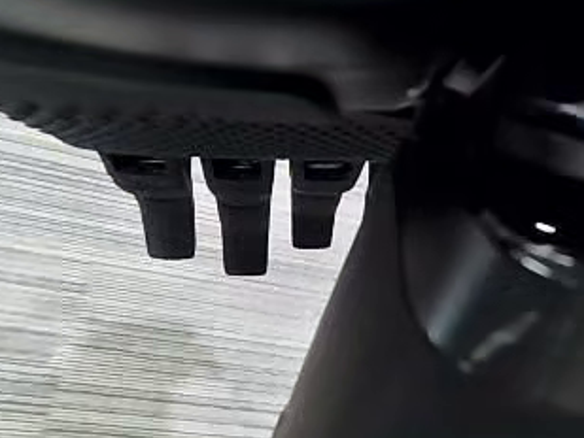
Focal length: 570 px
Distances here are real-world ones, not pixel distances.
The point at (310, 202) lies at a distance from the point at (97, 116) of about 7.7 centimeters.
The distance from the point at (509, 433) to the point at (25, 386) is 58.0 centimeters.
The distance from the point at (371, 2) to the point at (375, 427) is 5.4 centimeters.
